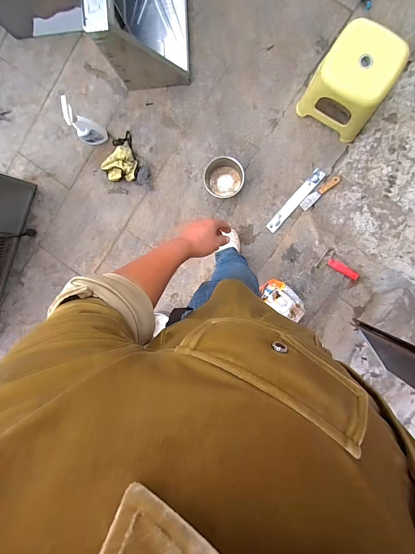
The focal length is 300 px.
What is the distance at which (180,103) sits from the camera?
128.6 centimetres

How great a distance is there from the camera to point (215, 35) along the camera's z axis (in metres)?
1.271

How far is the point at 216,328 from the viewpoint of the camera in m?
0.199

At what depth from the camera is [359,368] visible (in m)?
1.156

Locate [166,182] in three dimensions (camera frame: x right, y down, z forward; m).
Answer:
(-0.182, -0.416, 1.308)

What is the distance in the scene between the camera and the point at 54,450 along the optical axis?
10.6 centimetres

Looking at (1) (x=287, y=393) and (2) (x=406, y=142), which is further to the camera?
(2) (x=406, y=142)

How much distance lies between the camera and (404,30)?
1229 millimetres

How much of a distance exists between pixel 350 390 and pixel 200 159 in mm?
1259

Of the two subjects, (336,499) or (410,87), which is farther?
(410,87)

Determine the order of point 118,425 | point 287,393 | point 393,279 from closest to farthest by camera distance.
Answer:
point 118,425 → point 287,393 → point 393,279

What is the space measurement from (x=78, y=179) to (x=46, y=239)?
1.034ft

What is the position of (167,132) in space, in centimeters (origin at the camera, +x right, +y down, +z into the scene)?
(-17.5, -63.6, 130.1)

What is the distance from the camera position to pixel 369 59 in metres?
0.998

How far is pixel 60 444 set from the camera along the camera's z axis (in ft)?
0.354

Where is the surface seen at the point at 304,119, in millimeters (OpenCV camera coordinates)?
(412, -666, 1253)

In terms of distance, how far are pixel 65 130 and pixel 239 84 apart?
2.594 ft

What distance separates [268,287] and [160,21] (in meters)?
1.258

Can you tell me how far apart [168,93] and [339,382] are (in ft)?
4.678

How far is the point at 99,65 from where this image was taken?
131.6cm

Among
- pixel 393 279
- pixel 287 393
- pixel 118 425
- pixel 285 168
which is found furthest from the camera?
pixel 285 168

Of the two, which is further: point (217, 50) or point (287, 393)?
point (217, 50)

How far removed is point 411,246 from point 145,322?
1155mm
